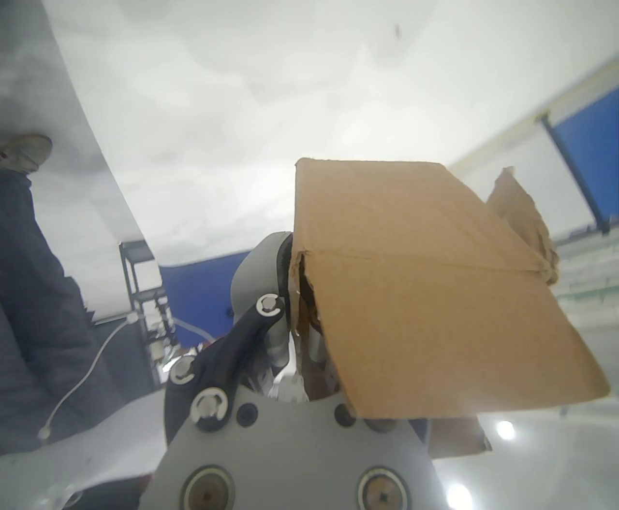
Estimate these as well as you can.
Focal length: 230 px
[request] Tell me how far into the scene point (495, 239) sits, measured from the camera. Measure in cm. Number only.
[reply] 9
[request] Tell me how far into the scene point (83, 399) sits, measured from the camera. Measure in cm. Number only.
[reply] 60
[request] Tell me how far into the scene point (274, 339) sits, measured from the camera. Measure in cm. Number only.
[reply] 8
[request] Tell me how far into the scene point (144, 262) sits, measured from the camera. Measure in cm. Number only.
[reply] 191
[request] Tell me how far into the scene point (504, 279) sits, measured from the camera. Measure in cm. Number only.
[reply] 8
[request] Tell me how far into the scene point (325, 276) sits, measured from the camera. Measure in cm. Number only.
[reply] 7
